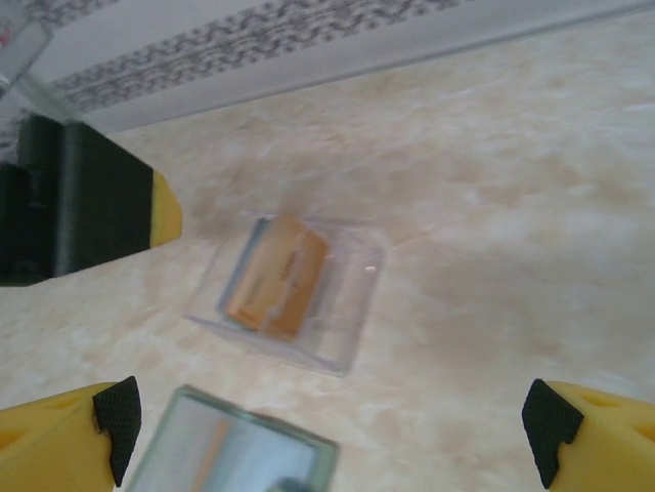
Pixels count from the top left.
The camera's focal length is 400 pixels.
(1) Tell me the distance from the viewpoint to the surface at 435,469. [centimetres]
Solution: 24.3
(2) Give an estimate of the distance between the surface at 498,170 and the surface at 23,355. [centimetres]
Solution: 55.9
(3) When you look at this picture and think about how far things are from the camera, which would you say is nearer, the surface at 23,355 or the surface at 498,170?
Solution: surface at 498,170
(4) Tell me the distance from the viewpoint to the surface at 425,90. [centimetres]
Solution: 44.6
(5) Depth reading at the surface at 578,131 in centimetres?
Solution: 33.6
